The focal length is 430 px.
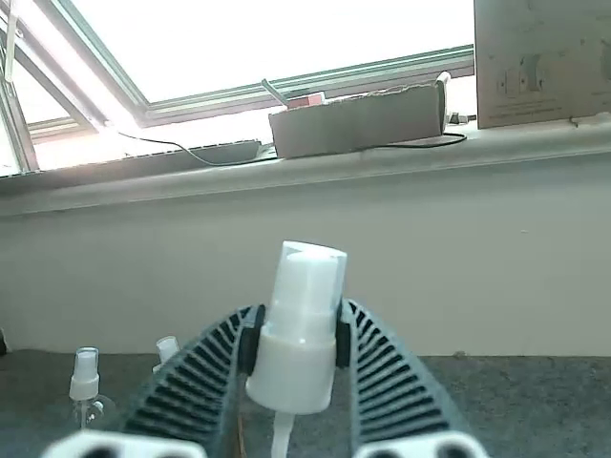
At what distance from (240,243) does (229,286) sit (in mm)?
66

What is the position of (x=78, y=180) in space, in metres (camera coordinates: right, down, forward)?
(-0.308, -0.063, 0.559)

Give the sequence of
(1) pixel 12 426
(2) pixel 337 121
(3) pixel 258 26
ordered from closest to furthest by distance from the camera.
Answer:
(2) pixel 337 121, (1) pixel 12 426, (3) pixel 258 26

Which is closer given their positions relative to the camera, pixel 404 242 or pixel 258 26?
pixel 404 242

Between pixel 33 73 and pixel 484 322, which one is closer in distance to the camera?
pixel 484 322

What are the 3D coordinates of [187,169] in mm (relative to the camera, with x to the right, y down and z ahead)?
(-155, -72, 517)

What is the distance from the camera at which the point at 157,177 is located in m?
0.524

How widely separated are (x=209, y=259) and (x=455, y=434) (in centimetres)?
52.9

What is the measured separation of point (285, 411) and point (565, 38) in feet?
1.483

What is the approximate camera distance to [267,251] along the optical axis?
550 millimetres

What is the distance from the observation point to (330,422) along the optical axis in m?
0.450

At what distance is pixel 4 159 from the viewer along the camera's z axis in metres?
0.764

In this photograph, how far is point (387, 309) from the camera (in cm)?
53.0

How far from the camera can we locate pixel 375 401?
0.088 m

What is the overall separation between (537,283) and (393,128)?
239 mm

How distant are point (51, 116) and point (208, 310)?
75.3cm

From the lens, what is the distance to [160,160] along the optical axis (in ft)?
1.710

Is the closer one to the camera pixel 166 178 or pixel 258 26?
pixel 166 178

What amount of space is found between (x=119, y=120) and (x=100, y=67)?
14.3cm

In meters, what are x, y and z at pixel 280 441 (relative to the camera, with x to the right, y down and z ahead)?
(-0.011, 0.062, 0.127)

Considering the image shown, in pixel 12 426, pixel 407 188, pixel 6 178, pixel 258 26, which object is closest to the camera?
pixel 407 188

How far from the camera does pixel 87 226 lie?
61.2 cm

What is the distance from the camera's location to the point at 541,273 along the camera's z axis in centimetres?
47.1
